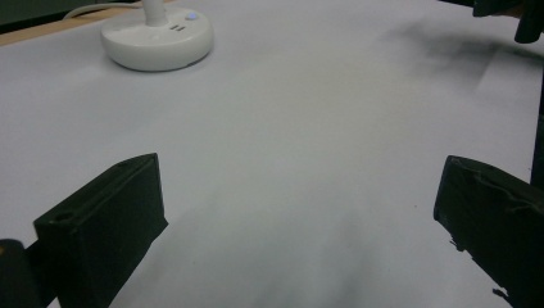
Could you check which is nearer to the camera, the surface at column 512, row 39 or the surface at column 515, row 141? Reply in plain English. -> Looks like the surface at column 515, row 141.
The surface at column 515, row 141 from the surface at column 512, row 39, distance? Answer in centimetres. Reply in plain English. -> 25.5 centimeters or so.
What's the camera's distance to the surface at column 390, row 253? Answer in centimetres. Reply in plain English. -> 15.9 centimeters, roughly.
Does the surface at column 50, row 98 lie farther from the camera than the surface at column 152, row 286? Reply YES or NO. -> YES
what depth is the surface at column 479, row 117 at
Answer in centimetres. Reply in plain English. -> I'd estimate 25.8 centimeters.
